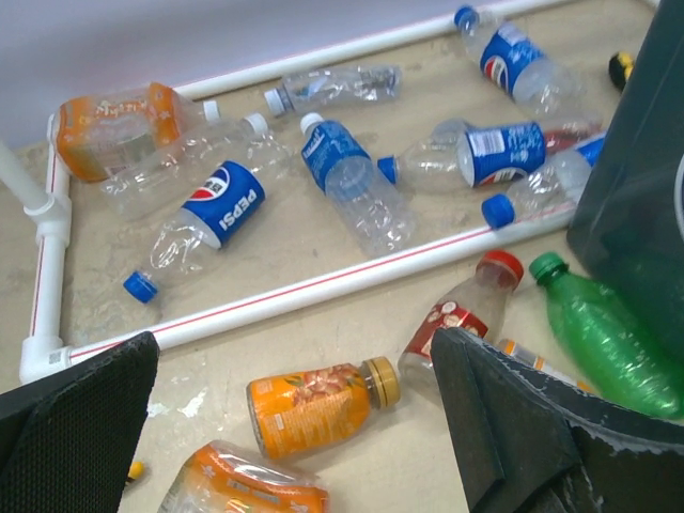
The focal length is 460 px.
<question>Suppose an object were set at the exact midpoint of the red-labelled bottle @ 469,309 and the orange juice bottle @ 309,406. Would it show up right of the red-labelled bottle @ 469,309 in the image?</question>
<answer>no</answer>
<question>Is the gripper's left side, from the camera's view, the side facing the red-labelled bottle @ 469,309?</question>
<answer>no</answer>
<question>In top-left-origin pixel coordinates, would checking whether the y of the red-labelled bottle @ 469,309 is below the y of the orange juice bottle @ 309,406 numerically return true?</question>
<answer>yes</answer>
<question>If the image were mistakenly rotated a full 360 degrees, which side of centre would the green bottle @ 639,379 land on, right or left?</question>
<answer>right</answer>
<question>Which direction word would guide someone correctly about where the green bottle @ 639,379 is relative to the orange juice bottle @ 309,406, right or left?</question>
<answer>right</answer>
